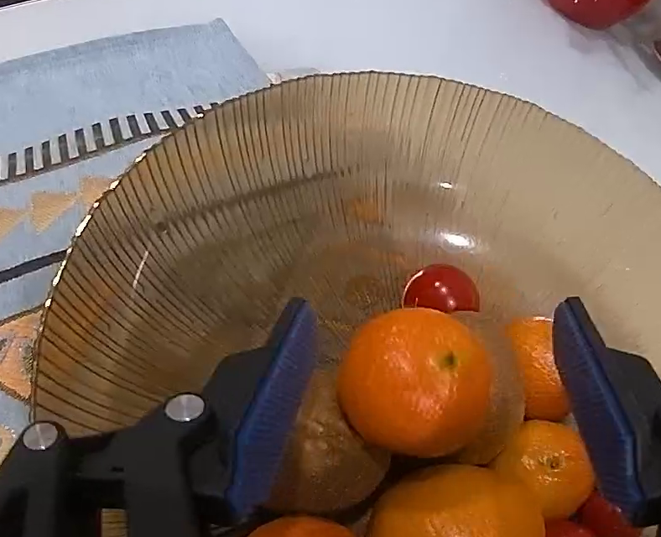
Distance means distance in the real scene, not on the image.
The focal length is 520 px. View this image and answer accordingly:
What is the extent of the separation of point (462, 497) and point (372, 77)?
167 millimetres

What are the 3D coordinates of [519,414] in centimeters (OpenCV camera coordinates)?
(6.4, 5.4, 17.1)

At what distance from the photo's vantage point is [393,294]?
0.236 m

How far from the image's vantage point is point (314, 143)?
213mm

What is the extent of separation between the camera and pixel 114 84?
11.48 inches

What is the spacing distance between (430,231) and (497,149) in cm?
5.0

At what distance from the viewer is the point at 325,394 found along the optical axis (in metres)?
0.148

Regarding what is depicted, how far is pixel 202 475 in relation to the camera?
0.235 ft

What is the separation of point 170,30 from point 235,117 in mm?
203

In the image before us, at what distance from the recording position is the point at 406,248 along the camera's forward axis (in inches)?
9.61

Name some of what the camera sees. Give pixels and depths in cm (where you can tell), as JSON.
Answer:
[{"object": "ribbed amber glass bowl", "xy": [348, 147]}, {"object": "top orange", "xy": [415, 382], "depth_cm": 12.9}]

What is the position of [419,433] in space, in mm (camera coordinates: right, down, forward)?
(21, 43, 128)

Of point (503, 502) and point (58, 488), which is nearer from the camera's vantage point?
point (58, 488)

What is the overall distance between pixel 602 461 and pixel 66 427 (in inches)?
5.15

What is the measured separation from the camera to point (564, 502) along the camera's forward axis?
0.544 ft

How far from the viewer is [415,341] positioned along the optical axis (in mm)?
134

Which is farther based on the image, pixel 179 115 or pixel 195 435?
pixel 179 115

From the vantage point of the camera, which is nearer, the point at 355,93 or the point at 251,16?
the point at 355,93
